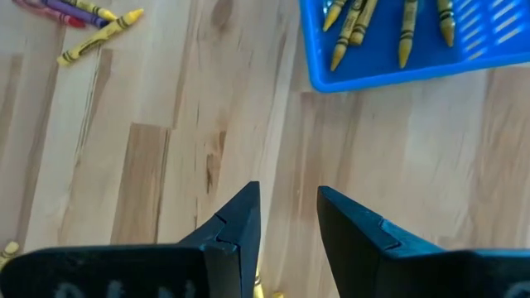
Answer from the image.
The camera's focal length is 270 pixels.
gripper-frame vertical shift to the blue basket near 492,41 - Up by 6.0 cm
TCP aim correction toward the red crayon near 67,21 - Left by 19.8 cm, up by 8.1 cm
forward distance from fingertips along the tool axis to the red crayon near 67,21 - 17.6 cm
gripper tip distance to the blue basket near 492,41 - 14.9 cm
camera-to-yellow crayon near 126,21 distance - 23.2 cm
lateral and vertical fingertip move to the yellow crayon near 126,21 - Left by 13.6 cm, up by 7.9 cm
